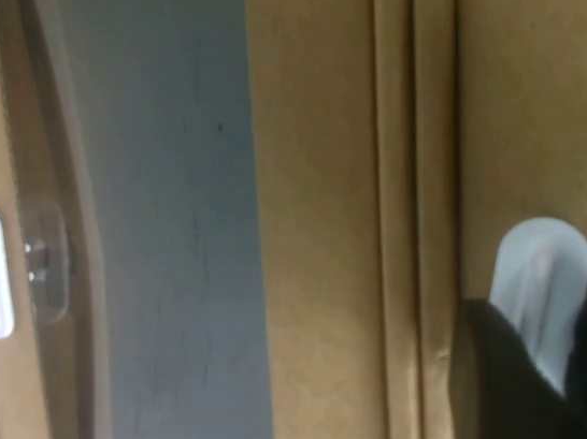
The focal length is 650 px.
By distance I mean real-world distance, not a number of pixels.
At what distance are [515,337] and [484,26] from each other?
55 millimetres

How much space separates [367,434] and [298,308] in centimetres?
3.1

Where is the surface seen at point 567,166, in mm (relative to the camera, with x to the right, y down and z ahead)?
(48, -9, 115)

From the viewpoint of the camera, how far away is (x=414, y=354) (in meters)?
0.13

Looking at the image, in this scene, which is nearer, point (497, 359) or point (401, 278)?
point (497, 359)

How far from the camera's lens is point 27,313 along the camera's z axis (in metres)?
0.18

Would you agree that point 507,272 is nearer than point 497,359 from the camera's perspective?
No

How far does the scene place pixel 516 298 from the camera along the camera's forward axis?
118mm

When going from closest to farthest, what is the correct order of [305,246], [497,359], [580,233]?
1. [497,359]
2. [580,233]
3. [305,246]

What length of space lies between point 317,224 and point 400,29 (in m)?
0.04

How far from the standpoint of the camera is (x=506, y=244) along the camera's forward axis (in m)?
0.12

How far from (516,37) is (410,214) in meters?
0.04

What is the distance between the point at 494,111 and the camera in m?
0.12

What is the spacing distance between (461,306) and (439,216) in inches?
0.73

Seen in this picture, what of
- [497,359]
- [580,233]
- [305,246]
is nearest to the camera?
[497,359]

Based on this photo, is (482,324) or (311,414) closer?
(482,324)

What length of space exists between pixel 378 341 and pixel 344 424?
0.02 meters

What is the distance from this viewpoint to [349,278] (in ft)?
0.44

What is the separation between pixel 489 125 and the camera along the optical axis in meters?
0.12

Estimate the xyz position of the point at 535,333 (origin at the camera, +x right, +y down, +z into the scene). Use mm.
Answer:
(43, 20, 115)

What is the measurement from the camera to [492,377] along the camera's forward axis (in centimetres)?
8.9

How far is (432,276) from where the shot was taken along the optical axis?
0.425ft

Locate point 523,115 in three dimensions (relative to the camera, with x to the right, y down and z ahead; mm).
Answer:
(41, -19, 117)
